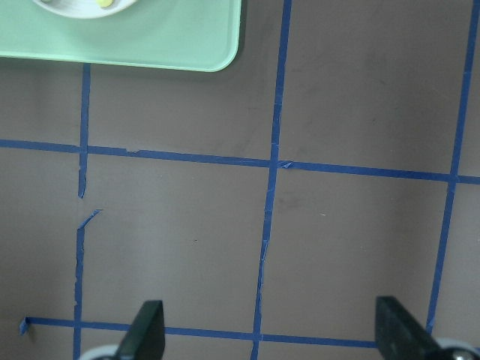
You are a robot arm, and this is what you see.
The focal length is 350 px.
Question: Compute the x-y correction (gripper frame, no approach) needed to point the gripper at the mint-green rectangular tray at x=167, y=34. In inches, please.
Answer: You'd move 4.1 in left and 8.2 in up.

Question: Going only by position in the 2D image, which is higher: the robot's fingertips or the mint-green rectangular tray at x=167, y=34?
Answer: The mint-green rectangular tray at x=167, y=34 is higher in the 2D image.

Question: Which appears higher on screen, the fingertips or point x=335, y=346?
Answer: The fingertips are higher in the frame.

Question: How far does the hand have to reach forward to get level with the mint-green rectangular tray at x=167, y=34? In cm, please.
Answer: Around 28.6 cm forward.

